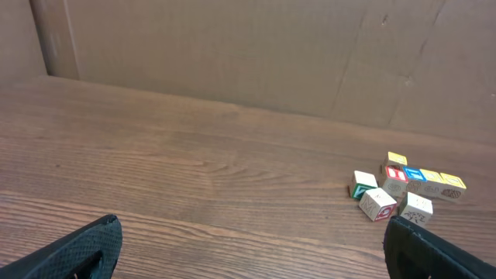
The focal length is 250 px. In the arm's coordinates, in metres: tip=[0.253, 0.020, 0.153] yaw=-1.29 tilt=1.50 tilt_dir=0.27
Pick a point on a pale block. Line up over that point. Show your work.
Pale block: at (364, 182)
Going straight down, the gripper lands: below the picture
Error right in the picture ≈ 0.190 m
Error up in the picture ≈ 0.217 m
Picture right, in the arm's axes = (cos(yaw), sin(yaw)) = (cos(-1.29), sin(-1.29)) = (0.277, -0.961)
Picture up, in the arm's axes = (-sin(yaw), cos(yaw)) = (0.961, 0.277)
Move = error right · picture right + error up · picture up = 0.190 · (0.277, -0.961) + 0.217 · (0.961, 0.277) = (0.261, -0.122) m
Target = tip + move = (0.253, 0.020) + (0.261, -0.122) = (0.514, -0.102) m
Distance to move = √(0.261² + (-0.122)²) = 0.288 m
Lined up before the move (within 0.02 m)? 0.288 ≥ 0.02, so no
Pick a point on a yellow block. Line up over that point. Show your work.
Yellow block: at (453, 180)
Going straight down, the gripper lands: below the picture
Error right in the picture ≈ 0.349 m
Error up in the picture ≈ 0.244 m
Picture right, in the arm's axes = (cos(yaw), sin(yaw)) = (cos(-1.29), sin(-1.29)) = (0.277, -0.961)
Picture up, in the arm's axes = (-sin(yaw), cos(yaw)) = (0.961, 0.277)
Move = error right · picture right + error up · picture up = 0.349 · (0.277, -0.961) + 0.244 · (0.961, 0.277) = (0.331, -0.268) m
Target = tip + move = (0.253, 0.020) + (0.331, -0.268) = (0.584, -0.248) m
Distance to move = √(0.331² + (-0.268)²) = 0.426 m
Lined up before the move (within 0.02 m)? 0.426 ≥ 0.02, so no
